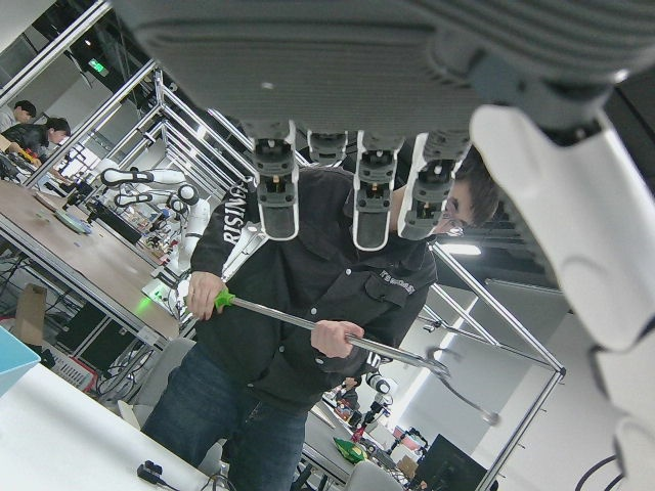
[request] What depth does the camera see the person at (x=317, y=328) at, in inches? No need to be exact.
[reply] 43 inches
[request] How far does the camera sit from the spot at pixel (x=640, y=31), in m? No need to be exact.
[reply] 0.07 metres
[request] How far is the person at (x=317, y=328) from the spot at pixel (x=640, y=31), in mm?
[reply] 1043 millimetres
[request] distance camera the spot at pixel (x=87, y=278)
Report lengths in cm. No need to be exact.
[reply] 194 centimetres
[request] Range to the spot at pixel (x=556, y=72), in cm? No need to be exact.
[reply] 7 centimetres
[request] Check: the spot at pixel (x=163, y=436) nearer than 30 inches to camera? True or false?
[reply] false
